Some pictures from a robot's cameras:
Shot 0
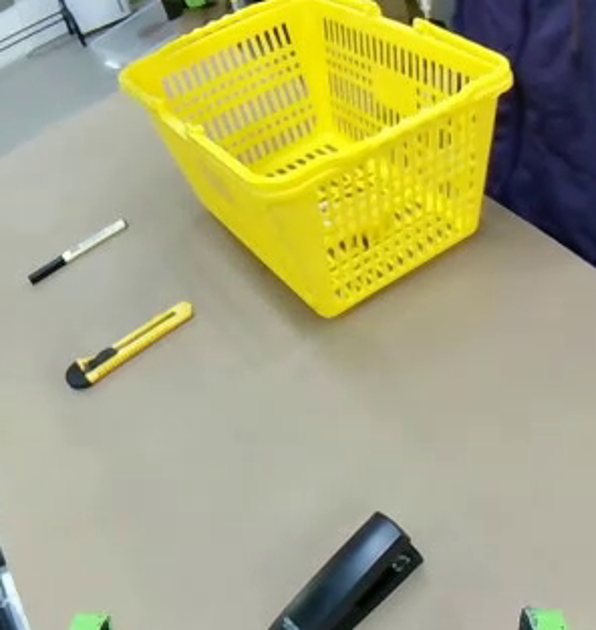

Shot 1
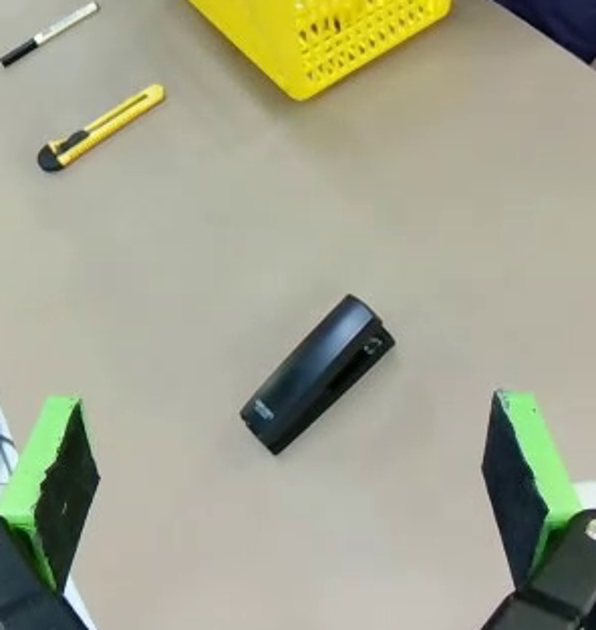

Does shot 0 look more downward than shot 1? No.
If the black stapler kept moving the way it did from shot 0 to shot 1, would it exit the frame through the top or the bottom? The top.
